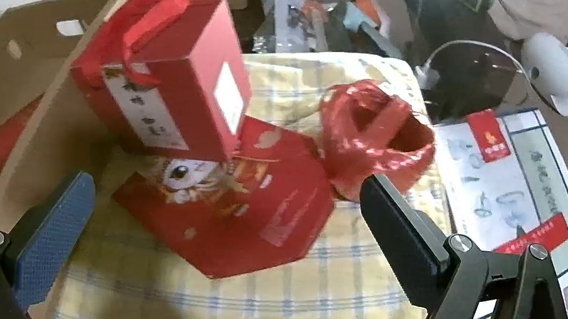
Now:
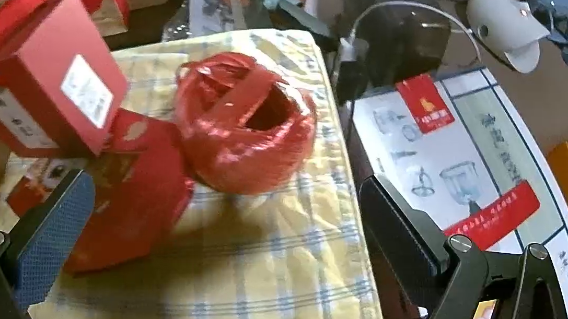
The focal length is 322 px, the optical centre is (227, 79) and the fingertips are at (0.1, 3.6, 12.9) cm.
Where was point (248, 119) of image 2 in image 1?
[391, 140]
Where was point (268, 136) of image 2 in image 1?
[411, 156]
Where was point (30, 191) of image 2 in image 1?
[147, 190]
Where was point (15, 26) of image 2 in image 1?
[164, 25]
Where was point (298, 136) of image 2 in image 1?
[429, 157]
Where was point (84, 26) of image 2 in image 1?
[229, 34]
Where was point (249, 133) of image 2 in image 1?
[397, 153]
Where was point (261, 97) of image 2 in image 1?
[401, 123]
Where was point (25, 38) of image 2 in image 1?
[193, 42]
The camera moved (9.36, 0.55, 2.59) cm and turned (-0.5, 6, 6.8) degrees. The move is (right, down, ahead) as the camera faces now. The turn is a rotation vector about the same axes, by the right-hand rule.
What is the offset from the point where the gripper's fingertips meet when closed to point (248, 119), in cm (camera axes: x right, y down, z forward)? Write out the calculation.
Same point in image 1: (391, 140)
Lens distortion: too large to triangulate
Depth ≈ 21.0 cm
Right of the camera = (x − centre x) × depth ÷ focal length = (248 − 227) × 21.0 ÷ 322 = 1.4 cm
Down from the camera = (y − centre y) × depth ÷ focal length = (119 − 79) × 21.0 ÷ 322 = 2.6 cm
Offset = (right, down, depth) − fingertips = (1.4, 2.6, 21.0) − (0.1, 3.6, 12.9) = (1.3, -1.0, 8.1) cm
Is that point where the fingertips would close? no
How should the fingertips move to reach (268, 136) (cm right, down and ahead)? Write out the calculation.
Same point in image 1: (411, 156)
Lens distortion: too large to triangulate
Depth ≈ 19.1 cm
Right of the camera = (x − centre x) × depth ÷ focal length = (268 − 227) × 19.1 ÷ 322 = 2.4 cm
Down from the camera = (y − centre y) × depth ÷ focal length = (136 − 79) × 19.1 ÷ 322 = 3.4 cm
Offset = (right, down, depth) − fingertips = (2.4, 3.4, 19.1) − (0.1, 3.6, 12.9) = (2.3, -0.2, 6.2) cm
Is that point where the fingertips would close? no
